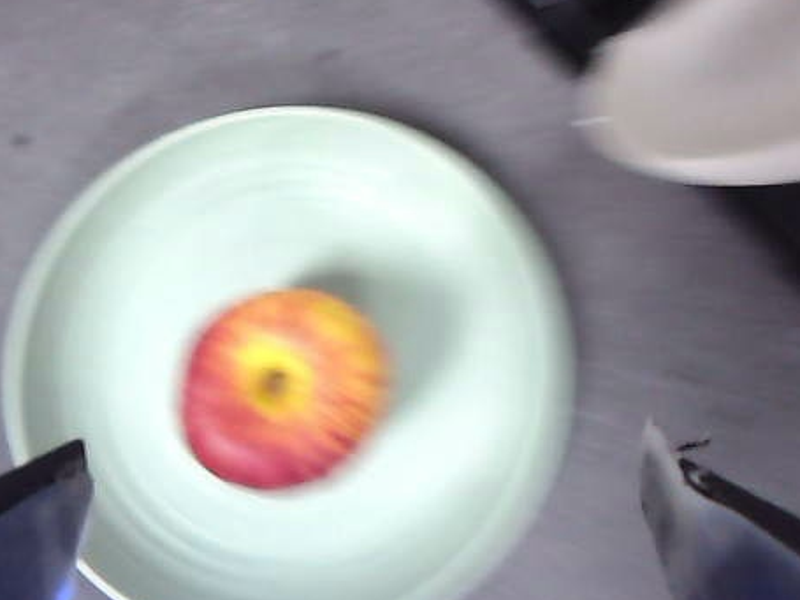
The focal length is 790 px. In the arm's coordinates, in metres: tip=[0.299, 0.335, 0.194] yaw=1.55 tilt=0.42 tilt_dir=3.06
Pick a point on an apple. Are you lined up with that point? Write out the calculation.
Apple: pixel (283, 393)
Going straight down, the gripper lands at: (360, 409)
Gap right in the image: about -0.024 m
Gap up in the image: about 0.004 m
Image right, in the arm's axes = (cos(yaw), sin(yaw)) = (cos(1.55), sin(1.55)) = (0.021, 1.000)
Image up, in the arm's axes = (-sin(yaw), cos(yaw)) = (-1.000, 0.021)
Move = gap right * image right + gap up * image up = -0.024 * (0.021, 1.000) + 0.004 * (-1.000, 0.021) = (-0.005, -0.024) m
New position = tip + move = (0.299, 0.335) + (-0.005, -0.024) = (0.294, 0.311) m
Length of the move = sqrt((-0.005)^2 + (-0.024)^2) = 0.025 m
Lined up (within 0.02 m)? 0.025 >= 0.02, so no
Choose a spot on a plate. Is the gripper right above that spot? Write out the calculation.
Plate: pixel (248, 203)
Going straight down, the gripper lands at: (360, 409)
Gap right in the image: about -0.043 m
Gap up in the image: about 0.073 m
Image right, in the arm's axes = (cos(yaw), sin(yaw)) = (cos(1.55), sin(1.55)) = (0.021, 1.000)
Image up, in the arm's axes = (-sin(yaw), cos(yaw)) = (-1.000, 0.021)
Move = gap right * image right + gap up * image up = -0.043 * (0.021, 1.000) + 0.073 * (-1.000, 0.021) = (-0.074, -0.041) m
New position = tip + move = (0.299, 0.335) + (-0.074, -0.041) = (0.225, 0.294) m
Length of the move = sqrt((-0.074)^2 + (-0.041)^2) = 0.085 m
Lined up (within 0.02 m)? 0.085 >= 0.02, so no
